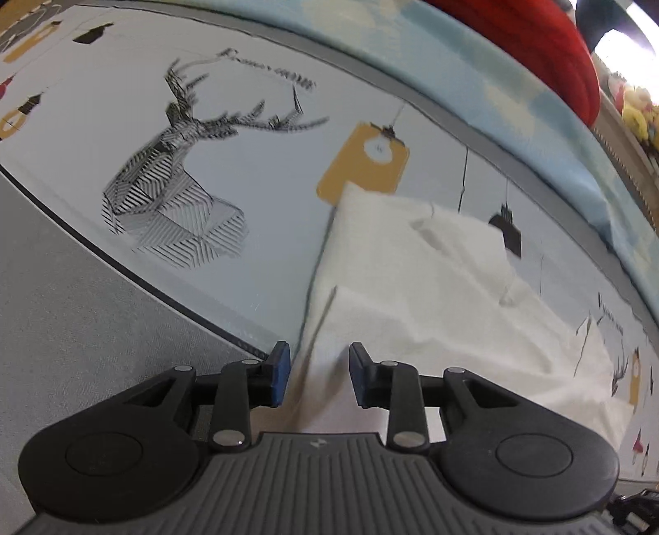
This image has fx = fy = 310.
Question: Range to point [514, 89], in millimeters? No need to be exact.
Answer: 411

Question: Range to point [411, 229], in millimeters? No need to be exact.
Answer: 225

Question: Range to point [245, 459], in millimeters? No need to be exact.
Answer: 54

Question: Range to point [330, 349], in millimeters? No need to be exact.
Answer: 172

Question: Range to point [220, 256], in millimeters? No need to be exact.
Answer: 193

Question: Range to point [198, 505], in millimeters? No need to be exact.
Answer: 40

